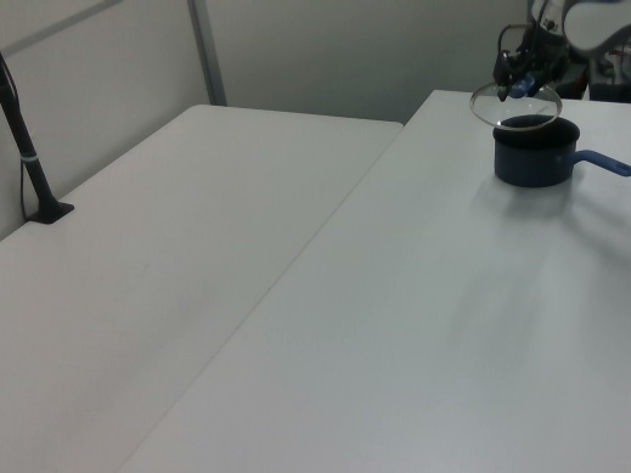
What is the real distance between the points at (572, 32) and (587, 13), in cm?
3.6
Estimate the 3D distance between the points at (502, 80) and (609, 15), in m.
0.29
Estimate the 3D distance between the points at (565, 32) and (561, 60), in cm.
24.0
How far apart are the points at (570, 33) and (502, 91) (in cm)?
27.2
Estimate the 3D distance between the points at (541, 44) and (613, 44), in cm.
19.4
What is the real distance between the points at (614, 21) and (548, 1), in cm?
17.3
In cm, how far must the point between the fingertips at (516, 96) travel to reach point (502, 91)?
4.7
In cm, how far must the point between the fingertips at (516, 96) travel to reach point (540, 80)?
5.2
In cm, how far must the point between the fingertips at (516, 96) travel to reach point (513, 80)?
6.5
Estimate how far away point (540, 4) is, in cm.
117.7
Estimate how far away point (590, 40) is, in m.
1.05
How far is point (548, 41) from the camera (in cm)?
121.2
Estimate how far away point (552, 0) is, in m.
1.16
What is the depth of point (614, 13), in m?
1.01
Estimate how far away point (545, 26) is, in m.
1.19
